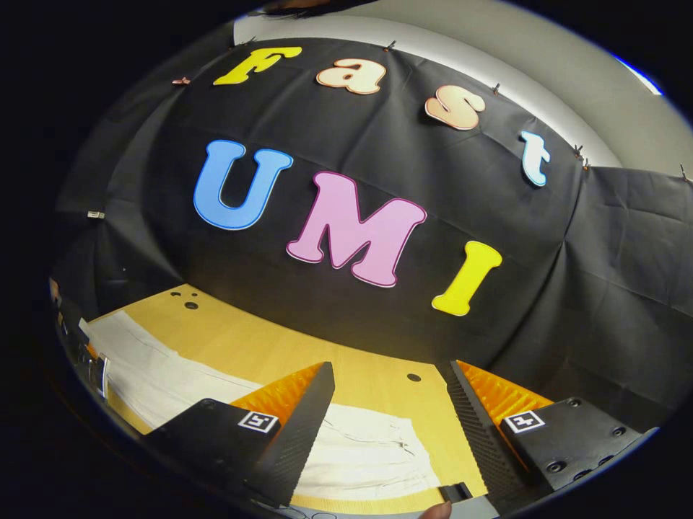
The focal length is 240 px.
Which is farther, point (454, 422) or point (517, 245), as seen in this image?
point (517, 245)

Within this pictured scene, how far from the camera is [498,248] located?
0.645m

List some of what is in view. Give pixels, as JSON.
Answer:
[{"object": "booth wall", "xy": [634, 287]}]

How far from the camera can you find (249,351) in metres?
0.579

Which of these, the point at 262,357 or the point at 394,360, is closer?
the point at 262,357

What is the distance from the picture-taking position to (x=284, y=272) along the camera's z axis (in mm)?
685

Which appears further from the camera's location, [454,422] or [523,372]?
[523,372]

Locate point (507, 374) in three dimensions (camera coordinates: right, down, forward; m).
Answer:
(0.666, 0.575, 0.700)

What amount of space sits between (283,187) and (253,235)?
0.182 metres

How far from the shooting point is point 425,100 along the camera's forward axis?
0.537m

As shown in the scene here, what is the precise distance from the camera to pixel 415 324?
28.72 inches

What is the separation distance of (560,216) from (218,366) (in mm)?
1271

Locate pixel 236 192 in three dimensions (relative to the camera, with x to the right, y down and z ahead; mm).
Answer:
(-338, -224, 611)

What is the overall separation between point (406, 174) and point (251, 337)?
0.724 m

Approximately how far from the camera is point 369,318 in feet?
2.386

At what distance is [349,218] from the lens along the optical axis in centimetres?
62.1

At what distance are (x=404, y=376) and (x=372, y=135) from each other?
871 mm

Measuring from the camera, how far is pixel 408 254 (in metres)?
0.657
